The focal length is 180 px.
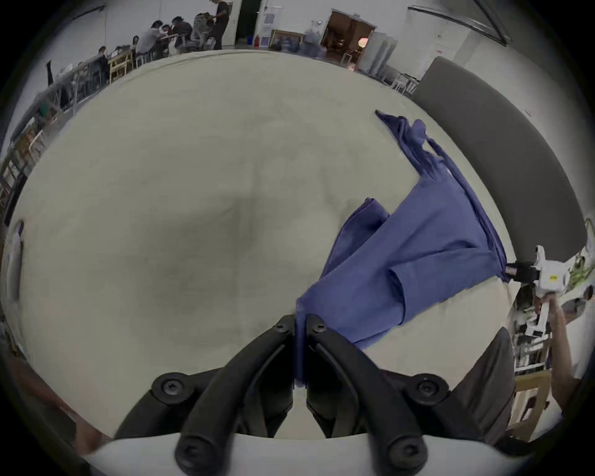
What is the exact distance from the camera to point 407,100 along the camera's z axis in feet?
2.514
